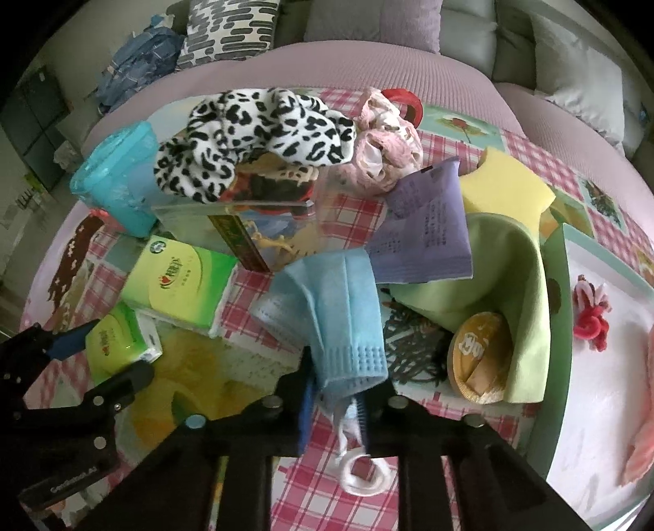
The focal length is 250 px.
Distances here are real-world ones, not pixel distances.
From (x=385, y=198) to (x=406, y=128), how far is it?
6.3 cm

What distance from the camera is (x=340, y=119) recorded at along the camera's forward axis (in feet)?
0.29

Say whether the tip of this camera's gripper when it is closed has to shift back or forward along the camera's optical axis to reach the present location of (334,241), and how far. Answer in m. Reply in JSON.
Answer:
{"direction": "forward", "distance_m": 0.033}

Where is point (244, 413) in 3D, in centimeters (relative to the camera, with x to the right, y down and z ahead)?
(-2.9, 4.2, 7.3)

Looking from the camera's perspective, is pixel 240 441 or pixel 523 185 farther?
pixel 523 185

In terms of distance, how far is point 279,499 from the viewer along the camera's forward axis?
97mm

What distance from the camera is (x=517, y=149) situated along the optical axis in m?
0.21

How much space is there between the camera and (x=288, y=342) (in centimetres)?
12.6

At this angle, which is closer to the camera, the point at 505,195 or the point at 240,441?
the point at 240,441

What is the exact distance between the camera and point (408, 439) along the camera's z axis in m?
0.06

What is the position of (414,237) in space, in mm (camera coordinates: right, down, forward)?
(38, -23, 110)

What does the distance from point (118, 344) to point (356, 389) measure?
14.3 cm

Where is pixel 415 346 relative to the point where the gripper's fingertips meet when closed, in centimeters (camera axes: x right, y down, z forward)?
(4.5, -0.5, 0.1)

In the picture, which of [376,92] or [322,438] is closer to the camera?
[322,438]

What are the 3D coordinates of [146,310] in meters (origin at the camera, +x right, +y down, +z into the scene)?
(-0.101, 0.012, 0.110)

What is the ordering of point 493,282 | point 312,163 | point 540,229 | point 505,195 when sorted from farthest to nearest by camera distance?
point 540,229 > point 505,195 > point 493,282 > point 312,163

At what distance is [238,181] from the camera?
0.359 feet

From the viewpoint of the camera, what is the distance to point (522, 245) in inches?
3.36

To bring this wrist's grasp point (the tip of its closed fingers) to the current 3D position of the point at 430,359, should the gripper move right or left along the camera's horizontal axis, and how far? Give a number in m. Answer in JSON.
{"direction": "right", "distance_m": 0.053}

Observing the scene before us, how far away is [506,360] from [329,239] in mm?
130

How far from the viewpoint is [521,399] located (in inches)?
3.55

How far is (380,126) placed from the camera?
14.8 centimetres

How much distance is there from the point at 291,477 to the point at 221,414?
0.05 meters

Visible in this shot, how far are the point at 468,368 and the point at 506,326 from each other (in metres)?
0.03

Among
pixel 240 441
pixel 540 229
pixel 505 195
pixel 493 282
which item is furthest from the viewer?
pixel 540 229

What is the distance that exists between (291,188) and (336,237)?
0.206ft

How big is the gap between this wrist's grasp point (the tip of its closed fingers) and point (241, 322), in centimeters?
5.8
